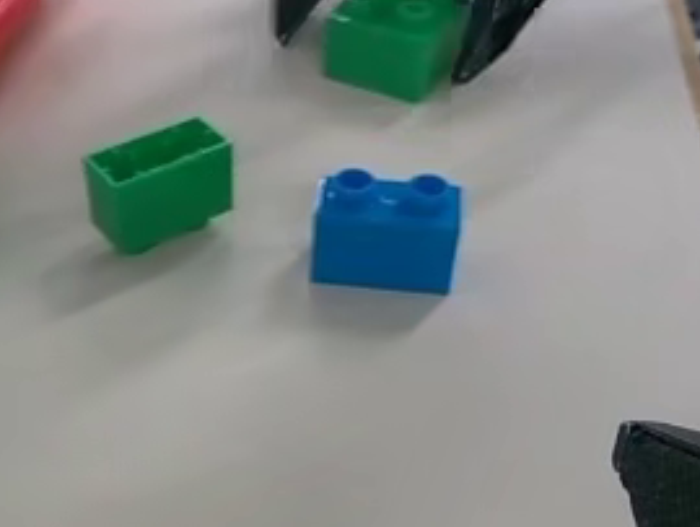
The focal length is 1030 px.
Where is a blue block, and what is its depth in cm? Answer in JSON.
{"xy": [390, 237], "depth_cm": 23.2}
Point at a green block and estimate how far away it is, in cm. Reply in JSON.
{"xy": [159, 185], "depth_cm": 24.6}
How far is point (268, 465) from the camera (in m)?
0.208
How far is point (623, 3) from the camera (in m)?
0.328
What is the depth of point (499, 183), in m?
0.268
